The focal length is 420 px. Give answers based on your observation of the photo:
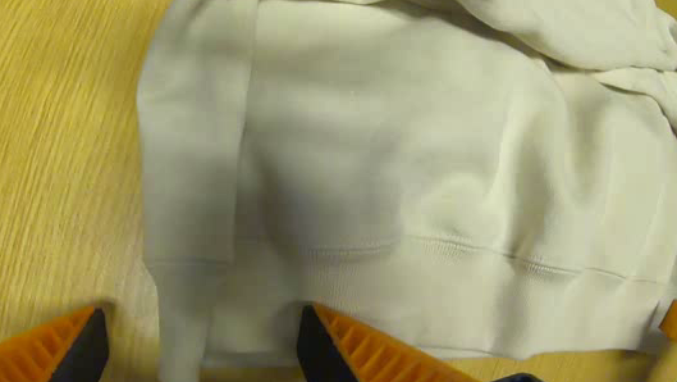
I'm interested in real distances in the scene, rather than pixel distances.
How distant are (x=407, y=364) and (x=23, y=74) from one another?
192 mm

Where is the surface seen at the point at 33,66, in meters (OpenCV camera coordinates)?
(-0.127, -0.060, 0.131)

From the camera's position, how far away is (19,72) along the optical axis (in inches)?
5.06

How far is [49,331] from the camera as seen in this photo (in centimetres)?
9.7

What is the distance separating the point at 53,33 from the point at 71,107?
0.04 m

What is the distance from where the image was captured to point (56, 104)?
0.14 meters

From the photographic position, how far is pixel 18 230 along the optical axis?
126mm

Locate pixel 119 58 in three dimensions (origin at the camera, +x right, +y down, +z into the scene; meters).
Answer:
(-0.090, -0.064, 0.146)

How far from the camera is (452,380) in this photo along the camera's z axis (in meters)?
0.10

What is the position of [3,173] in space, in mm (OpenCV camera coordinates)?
(-133, -5, 124)

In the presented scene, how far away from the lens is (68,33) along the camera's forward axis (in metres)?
0.14

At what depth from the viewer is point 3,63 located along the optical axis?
0.411 feet

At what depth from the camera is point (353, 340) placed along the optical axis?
127 mm

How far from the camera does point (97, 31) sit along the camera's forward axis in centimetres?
14.3
